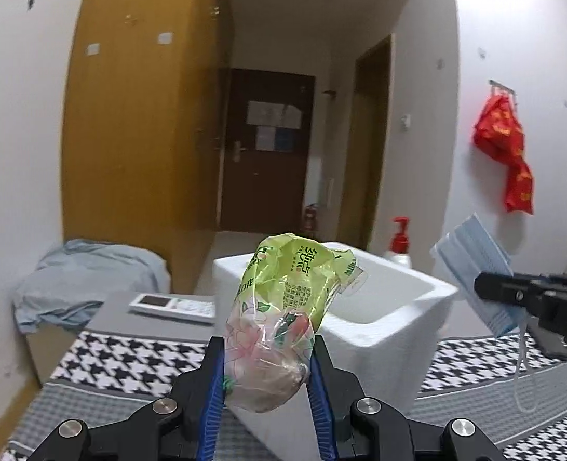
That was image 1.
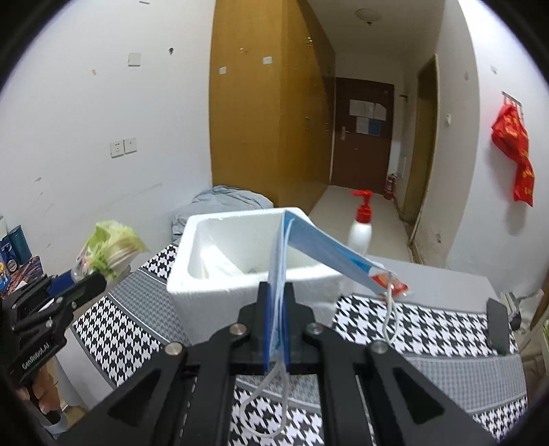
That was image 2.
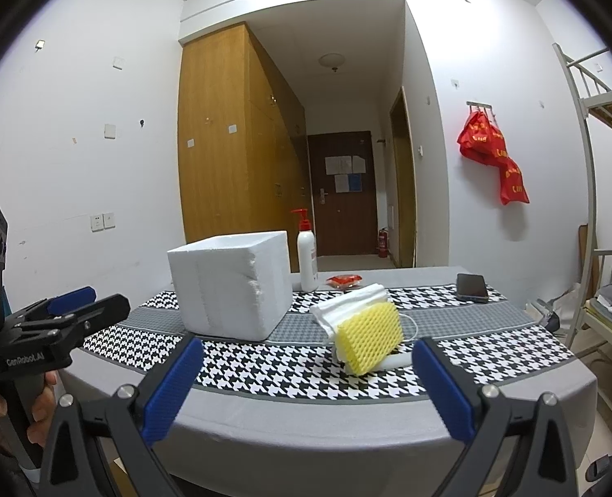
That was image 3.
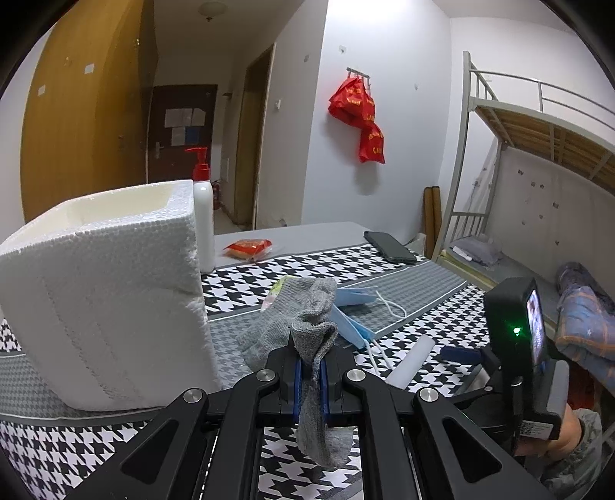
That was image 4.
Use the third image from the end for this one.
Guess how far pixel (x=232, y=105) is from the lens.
1.30 metres from the camera.
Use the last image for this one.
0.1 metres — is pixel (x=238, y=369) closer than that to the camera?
No.
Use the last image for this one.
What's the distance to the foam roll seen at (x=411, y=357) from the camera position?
Its depth is about 0.23 metres.
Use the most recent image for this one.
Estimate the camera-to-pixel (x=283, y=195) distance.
Somewhere near 1.67 metres.
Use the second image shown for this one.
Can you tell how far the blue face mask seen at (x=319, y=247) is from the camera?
The camera is 0.17 metres from the blue face mask seen at (x=319, y=247).
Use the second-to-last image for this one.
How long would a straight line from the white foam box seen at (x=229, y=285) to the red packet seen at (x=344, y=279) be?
Approximately 0.31 metres.
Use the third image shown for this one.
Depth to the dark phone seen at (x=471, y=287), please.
0.49 metres, roughly.
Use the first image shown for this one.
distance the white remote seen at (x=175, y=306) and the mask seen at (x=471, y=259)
approx 0.44 metres
